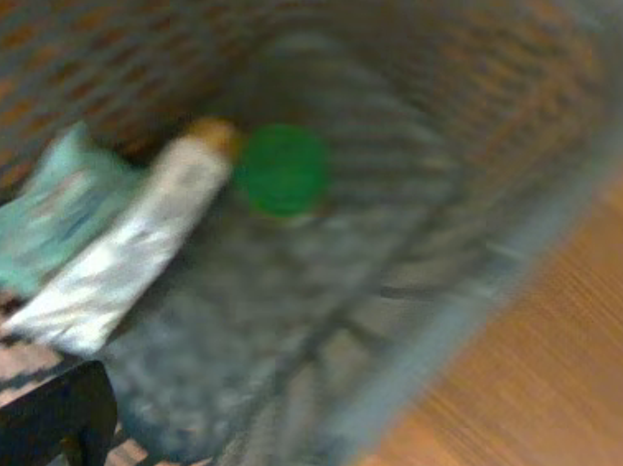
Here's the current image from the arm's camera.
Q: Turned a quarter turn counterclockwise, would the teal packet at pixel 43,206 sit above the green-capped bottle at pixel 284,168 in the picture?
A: No.
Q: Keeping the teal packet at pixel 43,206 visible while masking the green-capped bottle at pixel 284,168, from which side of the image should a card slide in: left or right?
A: Right.
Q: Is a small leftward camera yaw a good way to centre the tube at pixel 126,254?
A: Yes.
